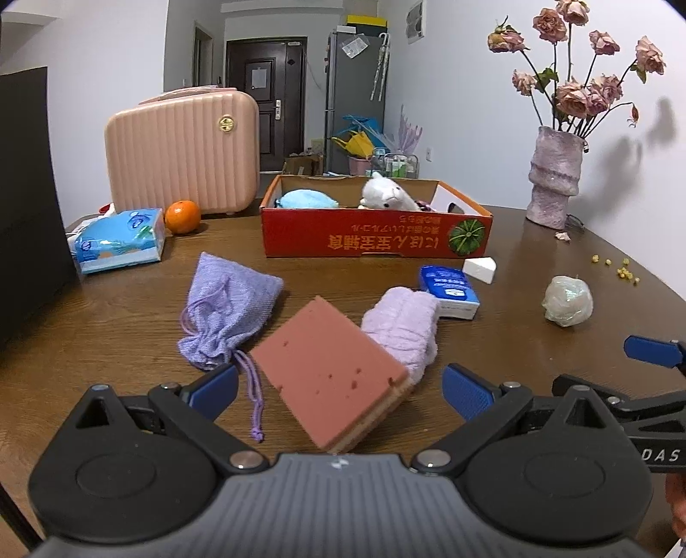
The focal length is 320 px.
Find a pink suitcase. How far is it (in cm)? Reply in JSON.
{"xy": [187, 144], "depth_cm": 47.8}
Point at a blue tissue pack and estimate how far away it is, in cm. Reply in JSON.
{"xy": [446, 283], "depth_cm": 33.1}
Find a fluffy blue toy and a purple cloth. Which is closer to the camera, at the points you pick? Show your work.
Fluffy blue toy: at (299, 198), depth ≈ 44.2 cm
Purple cloth: at (232, 299), depth ≈ 28.1 cm
Compare the depths: 28.1 < 44.2
Closer: purple cloth
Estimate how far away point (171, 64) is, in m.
2.01
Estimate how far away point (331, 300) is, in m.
0.34
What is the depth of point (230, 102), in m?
0.46
